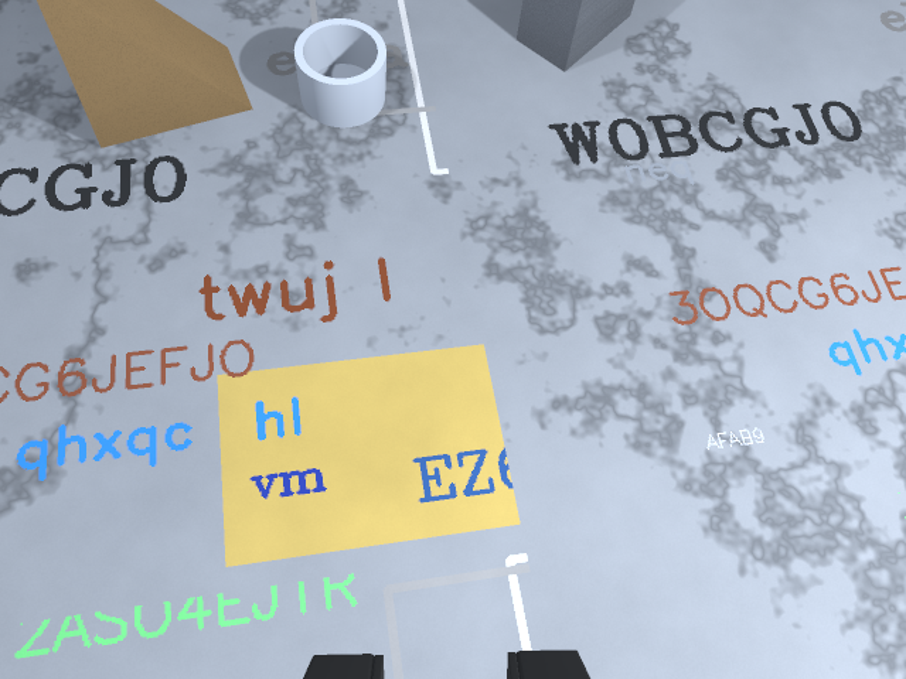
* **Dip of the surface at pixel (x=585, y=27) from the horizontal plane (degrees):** 90
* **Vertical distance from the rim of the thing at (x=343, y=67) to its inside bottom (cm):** 2.7
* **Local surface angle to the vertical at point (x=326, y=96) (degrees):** 1
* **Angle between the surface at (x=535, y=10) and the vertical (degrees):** 0
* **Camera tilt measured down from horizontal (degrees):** 62
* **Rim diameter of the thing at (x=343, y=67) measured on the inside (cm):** 3.9
